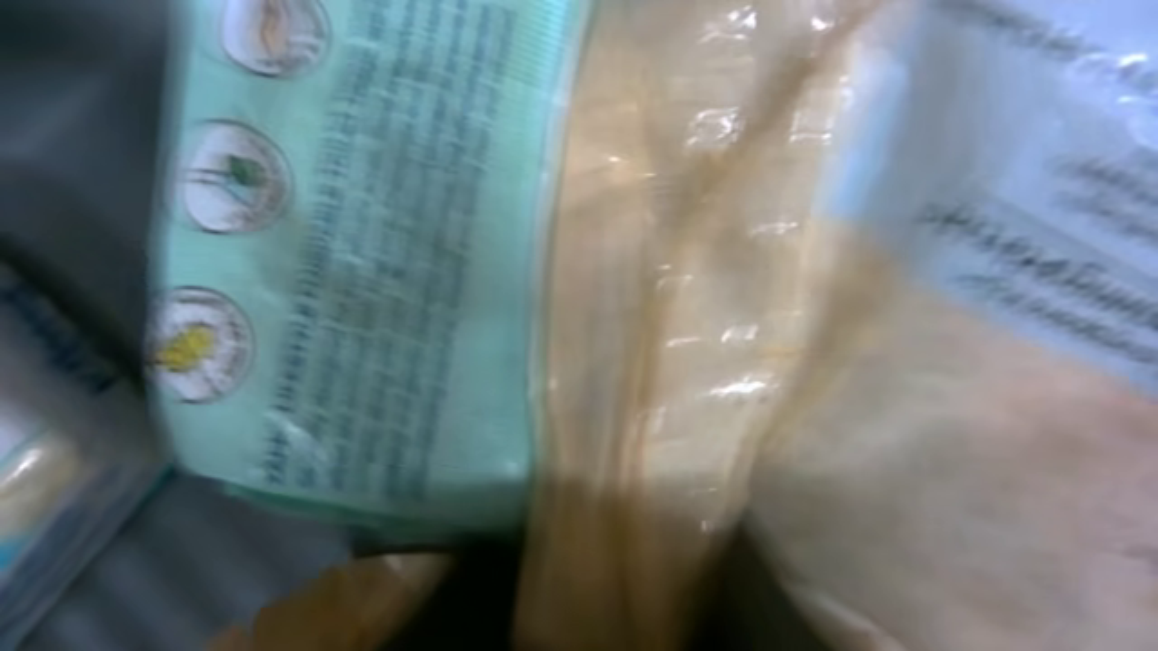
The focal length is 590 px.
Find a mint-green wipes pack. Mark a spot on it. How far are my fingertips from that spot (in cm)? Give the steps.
Where the fingertips would meet: pixel (575, 535), depth: about 9.5 cm
Mint-green wipes pack: pixel (368, 111), depth: about 7.9 cm
Forward = object depth - fingertip depth = 7.9 - 9.5 = -1.6 cm
Right of the fingertips: about -2.8 cm
Down from the fingertips: about -6.3 cm
Total distance = sqrt(forward^2 + right^2 + down^2) = sqrt((-1.6)^2 + (-2.8)^2 + (-6.3)^2) = 7.1 cm
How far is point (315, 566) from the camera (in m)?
0.102
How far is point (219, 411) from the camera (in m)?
0.075
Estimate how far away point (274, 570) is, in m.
0.102
